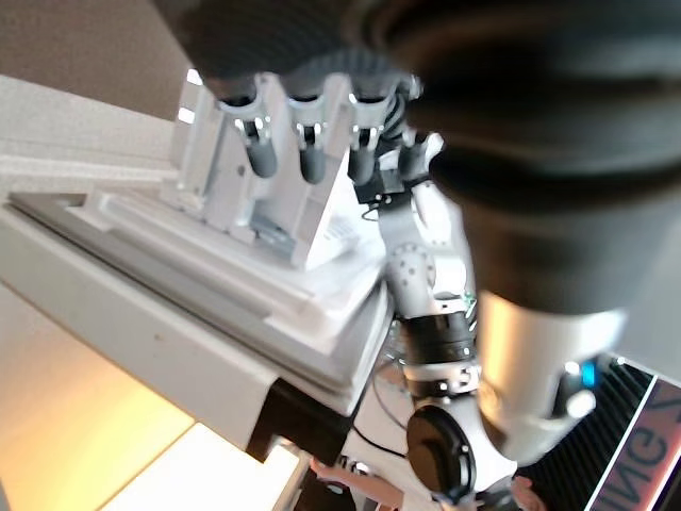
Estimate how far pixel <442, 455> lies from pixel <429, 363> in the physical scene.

6.8 cm

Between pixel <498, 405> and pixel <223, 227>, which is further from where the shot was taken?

pixel <223, 227>

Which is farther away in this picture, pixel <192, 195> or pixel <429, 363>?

pixel <192, 195>

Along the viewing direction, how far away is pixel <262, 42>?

7.2 cm

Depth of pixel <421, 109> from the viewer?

6.4 cm

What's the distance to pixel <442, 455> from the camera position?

25.4 cm

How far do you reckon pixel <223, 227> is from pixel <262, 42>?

27.9 cm

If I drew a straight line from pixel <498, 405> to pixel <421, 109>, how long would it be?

8.6 cm

